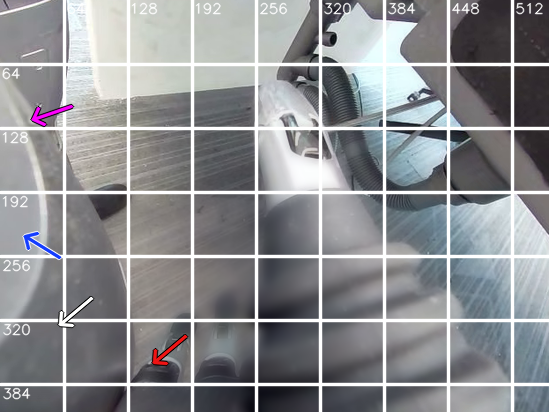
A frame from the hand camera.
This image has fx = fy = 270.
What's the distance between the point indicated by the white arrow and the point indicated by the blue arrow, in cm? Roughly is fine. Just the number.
2

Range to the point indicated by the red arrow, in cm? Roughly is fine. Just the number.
12

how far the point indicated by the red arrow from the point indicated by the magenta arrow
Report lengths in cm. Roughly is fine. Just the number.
11

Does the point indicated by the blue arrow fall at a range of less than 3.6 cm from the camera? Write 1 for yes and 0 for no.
0

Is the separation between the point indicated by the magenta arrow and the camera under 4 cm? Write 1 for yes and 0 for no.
0

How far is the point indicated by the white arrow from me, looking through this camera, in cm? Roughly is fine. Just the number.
7

